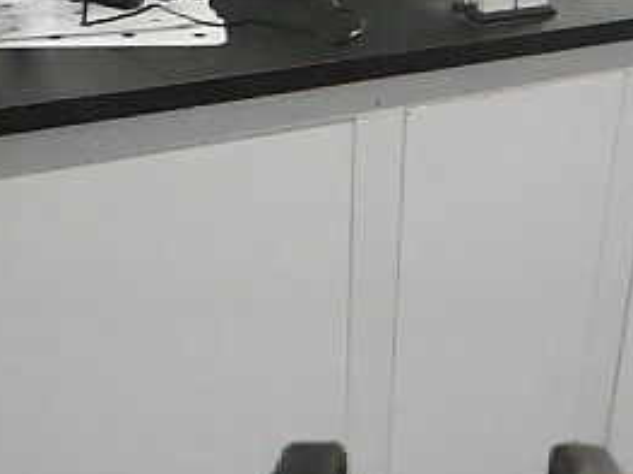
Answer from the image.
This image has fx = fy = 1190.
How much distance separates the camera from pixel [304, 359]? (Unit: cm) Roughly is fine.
roughly 125 centimetres
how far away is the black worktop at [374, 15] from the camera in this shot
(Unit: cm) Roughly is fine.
roughly 122 centimetres
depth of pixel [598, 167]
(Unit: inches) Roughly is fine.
roughly 52 inches
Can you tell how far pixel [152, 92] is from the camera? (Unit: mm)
roughly 1030 millimetres
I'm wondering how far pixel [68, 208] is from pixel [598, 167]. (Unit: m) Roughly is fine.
roughly 0.59 metres
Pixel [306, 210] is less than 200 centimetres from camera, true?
yep
